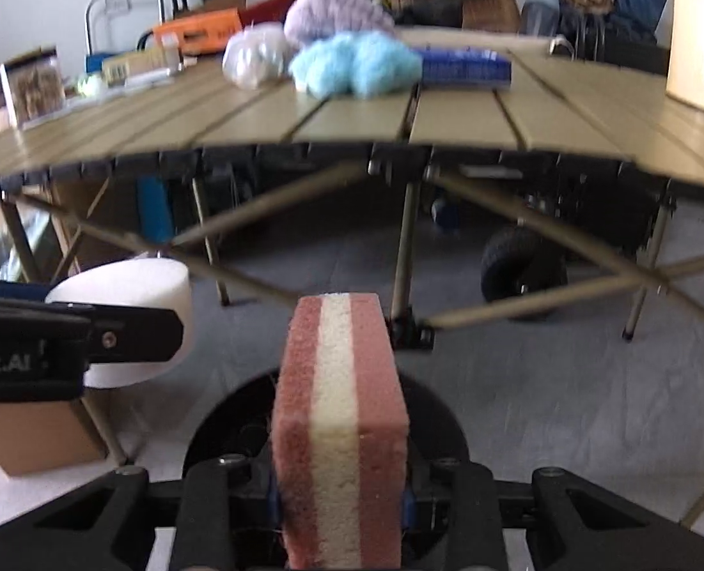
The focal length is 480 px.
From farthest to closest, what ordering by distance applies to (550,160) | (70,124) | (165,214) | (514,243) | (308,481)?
(165,214)
(514,243)
(70,124)
(550,160)
(308,481)

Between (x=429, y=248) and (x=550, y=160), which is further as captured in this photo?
(x=429, y=248)

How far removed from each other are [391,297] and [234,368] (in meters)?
0.35

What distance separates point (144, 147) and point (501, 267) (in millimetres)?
697

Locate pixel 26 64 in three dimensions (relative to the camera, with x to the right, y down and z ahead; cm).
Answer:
(-41.7, -30.1, 46.2)

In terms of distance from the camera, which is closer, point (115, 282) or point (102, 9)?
point (115, 282)

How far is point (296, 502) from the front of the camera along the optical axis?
9.5cm

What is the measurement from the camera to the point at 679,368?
739mm

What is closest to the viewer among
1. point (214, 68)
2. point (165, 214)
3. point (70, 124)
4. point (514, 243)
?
point (70, 124)

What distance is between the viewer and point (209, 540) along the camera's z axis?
0.06 metres

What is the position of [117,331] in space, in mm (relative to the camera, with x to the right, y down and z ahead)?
(-72, 13, 133)

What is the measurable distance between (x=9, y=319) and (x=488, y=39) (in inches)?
29.90

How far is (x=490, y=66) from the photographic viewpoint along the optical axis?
330 millimetres

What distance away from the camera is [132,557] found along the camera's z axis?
6.4cm

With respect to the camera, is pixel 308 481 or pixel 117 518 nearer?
pixel 117 518

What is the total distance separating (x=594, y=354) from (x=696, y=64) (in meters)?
0.57

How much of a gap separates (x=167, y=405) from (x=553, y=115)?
28.25 inches

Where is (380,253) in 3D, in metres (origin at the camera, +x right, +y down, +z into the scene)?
(0.067, -0.074, 1.115)

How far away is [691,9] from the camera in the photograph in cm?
33.3

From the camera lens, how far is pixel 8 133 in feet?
1.56

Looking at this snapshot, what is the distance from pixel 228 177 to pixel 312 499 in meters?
0.84

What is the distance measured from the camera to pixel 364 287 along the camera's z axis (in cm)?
100.8

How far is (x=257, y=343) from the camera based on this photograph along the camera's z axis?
87.2 cm
